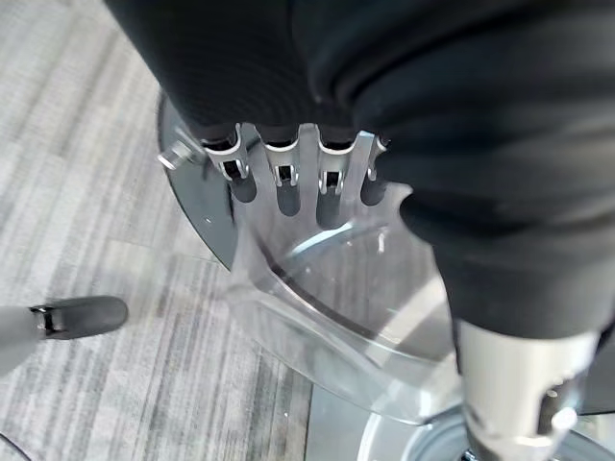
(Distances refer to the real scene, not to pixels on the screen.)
From the spot at (x=47, y=380) to the spot at (x=293, y=138) it is 0.594 m.
Between the spot at (x=293, y=138) and the spot at (x=91, y=233), the nearer to the camera turns out to be the spot at (x=293, y=138).
Between the spot at (x=213, y=132) and the spot at (x=47, y=380), the one that comes first in depth is the spot at (x=213, y=132).
From the look of it, the spot at (x=456, y=431) is 0.376 m from the camera.
The Euclidean distance from the spot at (x=236, y=111) to the spot at (x=91, y=233) measures 0.596 m.
Relative to the camera, the spot at (x=99, y=443) sits at a depth of 0.490 m.
The actual distance between the spot at (x=213, y=132) and the spot at (x=456, y=431) is close to 0.435 m.
